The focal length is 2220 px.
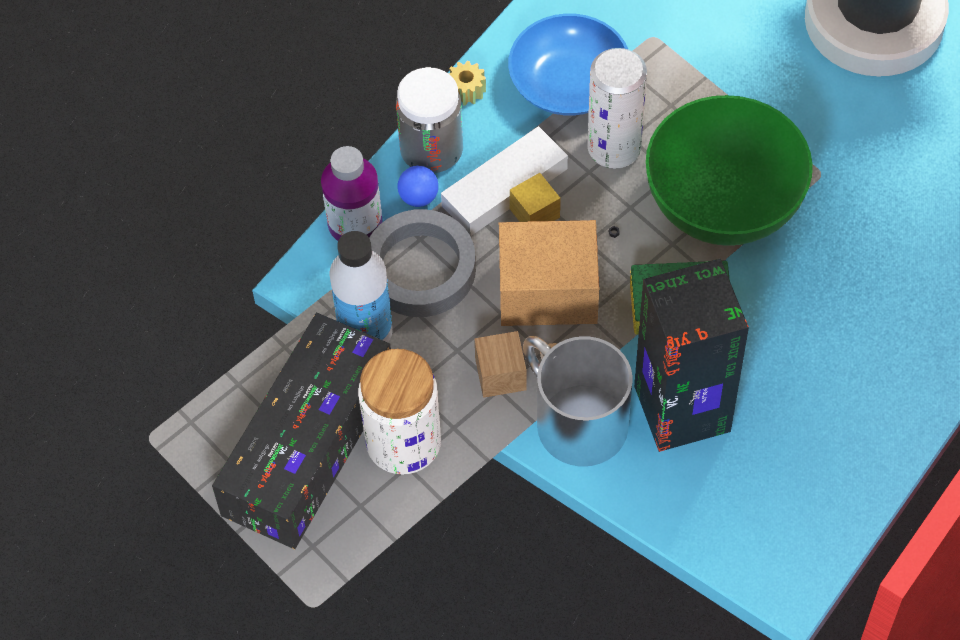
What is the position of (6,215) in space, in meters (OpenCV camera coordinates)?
(-0.639, -0.141, 2.997)

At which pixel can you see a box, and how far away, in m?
(689,354), 1.875 m

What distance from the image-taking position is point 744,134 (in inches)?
85.11

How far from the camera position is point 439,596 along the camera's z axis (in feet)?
8.89

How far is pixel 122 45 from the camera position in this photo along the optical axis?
10.278 ft

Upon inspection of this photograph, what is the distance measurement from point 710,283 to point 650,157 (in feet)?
0.86

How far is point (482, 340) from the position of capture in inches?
80.37

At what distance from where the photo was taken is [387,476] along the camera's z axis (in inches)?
79.55

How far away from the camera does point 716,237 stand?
206.9cm

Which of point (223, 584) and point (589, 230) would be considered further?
point (223, 584)

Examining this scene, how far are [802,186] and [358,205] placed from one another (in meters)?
0.42

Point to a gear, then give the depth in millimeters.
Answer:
[469, 81], 2231 millimeters

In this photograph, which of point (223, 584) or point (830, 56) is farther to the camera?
point (223, 584)

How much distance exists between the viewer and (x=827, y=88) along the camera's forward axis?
7.292 feet

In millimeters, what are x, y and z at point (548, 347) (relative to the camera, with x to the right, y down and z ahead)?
(61, 25, 1990)

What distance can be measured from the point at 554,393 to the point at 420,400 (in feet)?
0.59

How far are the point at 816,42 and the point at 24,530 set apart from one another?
1.18 metres

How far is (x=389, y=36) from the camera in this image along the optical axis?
3.13 meters

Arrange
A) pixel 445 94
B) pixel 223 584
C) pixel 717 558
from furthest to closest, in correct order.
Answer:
pixel 223 584, pixel 445 94, pixel 717 558
